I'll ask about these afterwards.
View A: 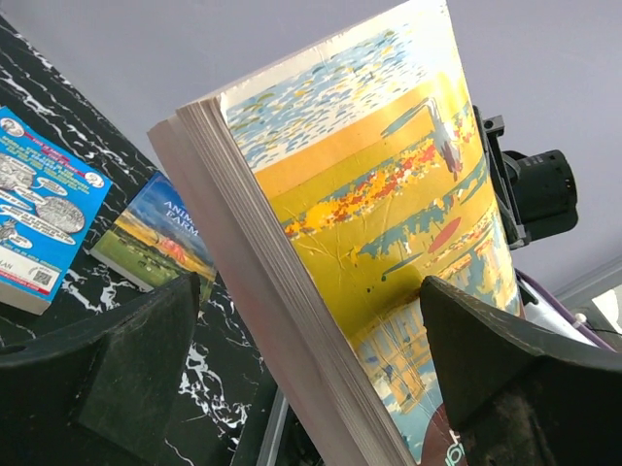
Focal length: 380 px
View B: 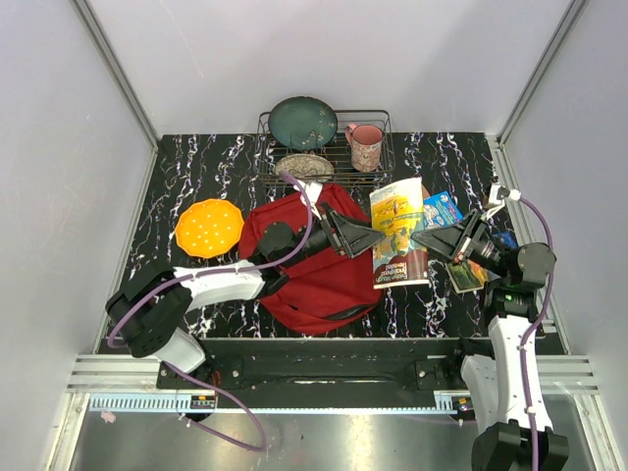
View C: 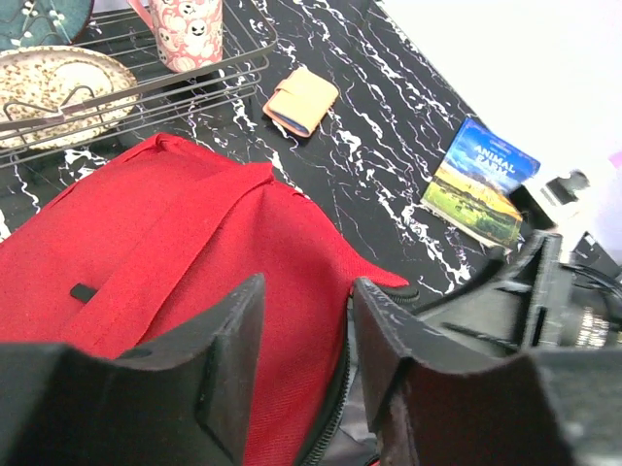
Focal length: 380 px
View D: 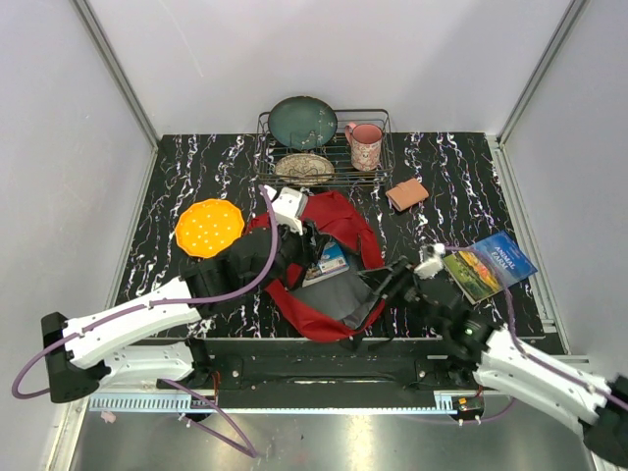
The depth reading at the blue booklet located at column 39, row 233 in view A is 0.350 meters.
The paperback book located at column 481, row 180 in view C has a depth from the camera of 0.585 meters.
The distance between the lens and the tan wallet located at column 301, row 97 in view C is 0.551 meters.
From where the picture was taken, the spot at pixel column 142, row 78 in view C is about 0.513 meters away.
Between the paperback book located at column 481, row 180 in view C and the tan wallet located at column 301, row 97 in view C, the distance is 0.303 meters.
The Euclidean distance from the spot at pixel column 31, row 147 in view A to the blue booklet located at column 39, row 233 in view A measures 0.117 meters.
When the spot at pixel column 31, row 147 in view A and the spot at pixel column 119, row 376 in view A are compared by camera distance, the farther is the spot at pixel column 31, row 147 in view A.
